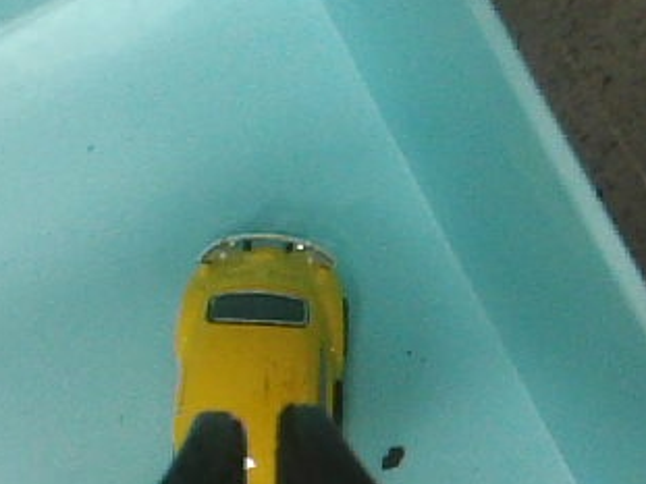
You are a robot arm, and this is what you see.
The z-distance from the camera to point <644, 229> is 11.6 inches.
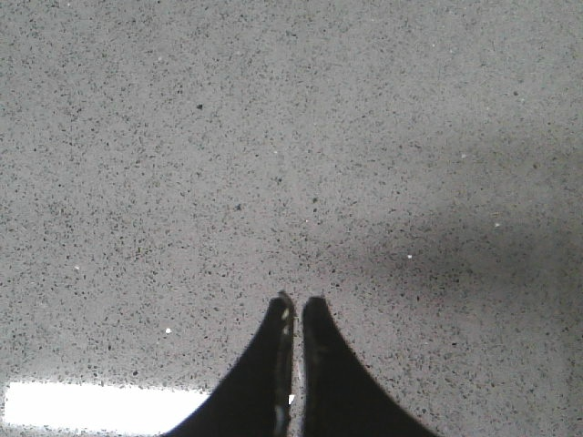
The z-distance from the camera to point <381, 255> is 13.2 inches.
